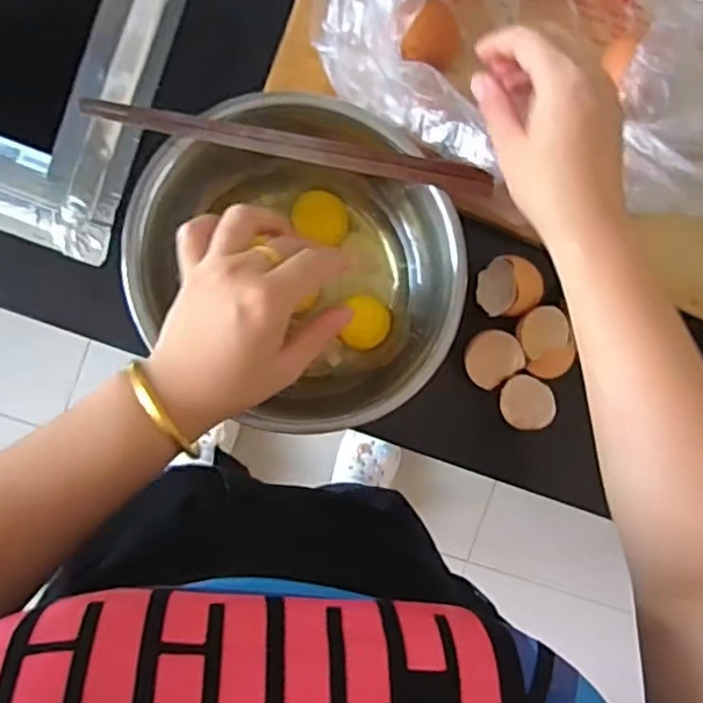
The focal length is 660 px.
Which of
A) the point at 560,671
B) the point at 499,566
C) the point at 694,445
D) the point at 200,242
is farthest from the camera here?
the point at 499,566

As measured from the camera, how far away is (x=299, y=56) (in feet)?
1.637

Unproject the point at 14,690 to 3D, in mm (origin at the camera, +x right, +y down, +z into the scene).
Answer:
(-98, 99, 195)

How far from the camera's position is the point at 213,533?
0.457 m

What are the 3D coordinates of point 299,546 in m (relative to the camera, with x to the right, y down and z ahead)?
(-0.038, 0.144, 0.481)

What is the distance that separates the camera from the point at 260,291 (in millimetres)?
338

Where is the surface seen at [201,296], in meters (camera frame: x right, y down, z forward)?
(-0.075, -0.026, 0.354)

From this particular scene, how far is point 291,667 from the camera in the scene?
212 mm

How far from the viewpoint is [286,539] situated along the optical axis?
1.570 feet

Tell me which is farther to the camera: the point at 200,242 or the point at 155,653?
the point at 200,242

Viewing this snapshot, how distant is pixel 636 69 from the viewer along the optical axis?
463 mm

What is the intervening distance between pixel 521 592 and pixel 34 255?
102.9cm

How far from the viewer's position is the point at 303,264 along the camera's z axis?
1.157 feet

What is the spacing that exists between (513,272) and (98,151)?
0.974ft

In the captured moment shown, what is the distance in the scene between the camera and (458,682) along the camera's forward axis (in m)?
0.214

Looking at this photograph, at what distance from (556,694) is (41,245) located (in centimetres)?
44.0

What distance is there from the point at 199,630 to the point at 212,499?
0.794 ft

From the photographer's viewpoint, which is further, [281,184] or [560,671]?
[281,184]

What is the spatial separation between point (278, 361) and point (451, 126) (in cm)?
19.4

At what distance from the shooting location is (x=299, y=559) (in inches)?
18.84

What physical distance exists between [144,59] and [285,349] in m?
0.267

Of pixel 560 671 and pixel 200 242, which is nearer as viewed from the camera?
pixel 560 671

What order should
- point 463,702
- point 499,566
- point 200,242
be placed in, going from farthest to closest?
point 499,566 → point 200,242 → point 463,702
